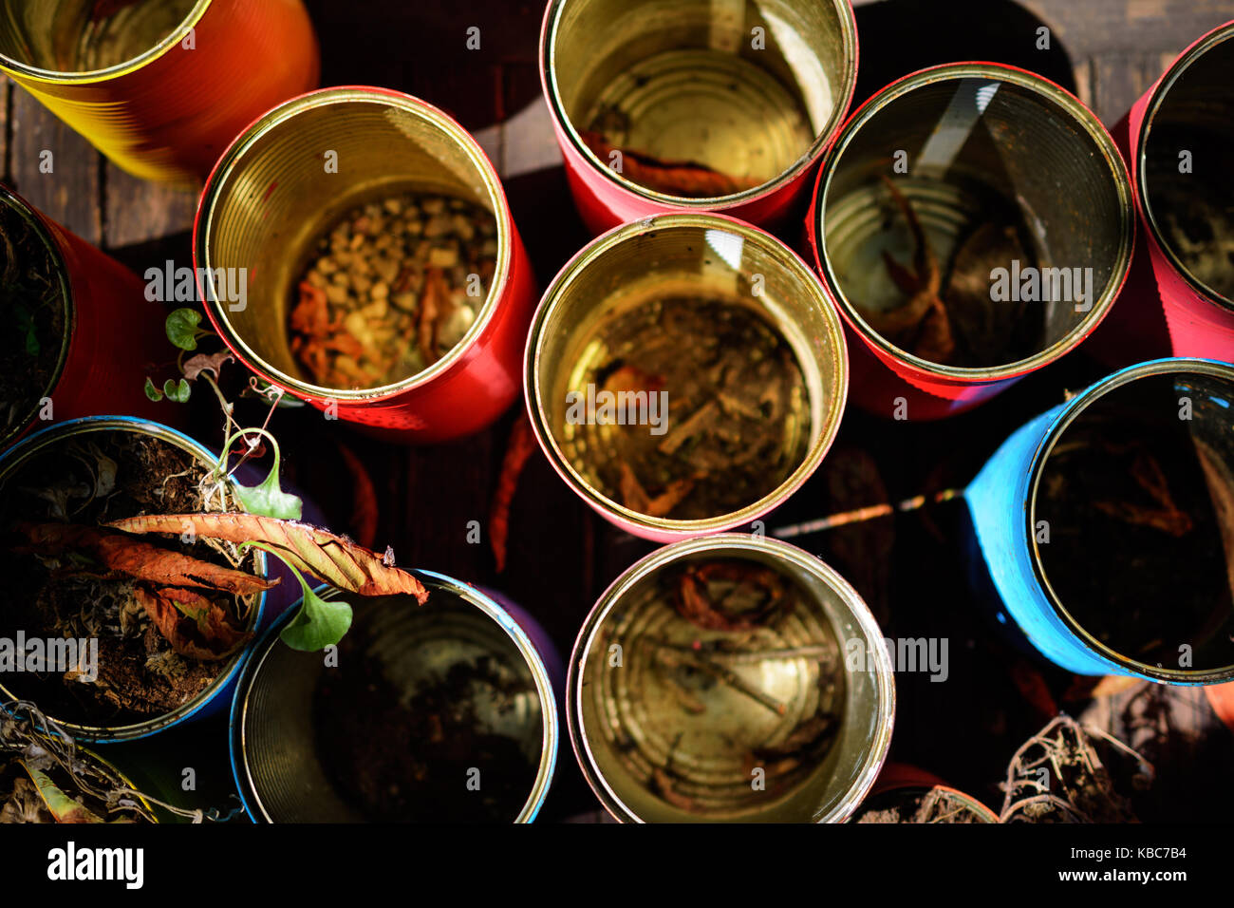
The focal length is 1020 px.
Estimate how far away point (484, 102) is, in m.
0.26
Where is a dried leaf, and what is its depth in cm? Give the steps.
Location: (291, 549)
Endpoints: (111, 524), (427, 591)
Size in the image = sqrt((427 - 111)^2 + (591 - 524)^2) = 323 px
True size ≈ 6.7 cm
Depth = focal length * true size / size in the image = 1020 * 6.7 / 323 = 21.2 cm
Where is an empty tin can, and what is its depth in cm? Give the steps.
Location: (969, 234)
Endpoints: (892, 414), (1036, 75)
Size in the image = sqrt((1036 - 892)^2 + (414 - 75)^2) = 368 px
True size ≈ 9.3 cm
Depth = focal length * true size / size in the image = 1020 * 9.3 / 368 = 25.8 cm
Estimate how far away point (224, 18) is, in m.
0.22
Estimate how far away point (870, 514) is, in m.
0.26
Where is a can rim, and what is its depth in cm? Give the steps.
Location: (777, 555)
Endpoints: (570, 653), (891, 669)
Size in the image = sqrt((891 - 570)^2 + (669 - 653)^2) = 321 px
True size ≈ 6.7 cm
Depth = focal length * true size / size in the image = 1020 * 6.7 / 321 = 21.3 cm
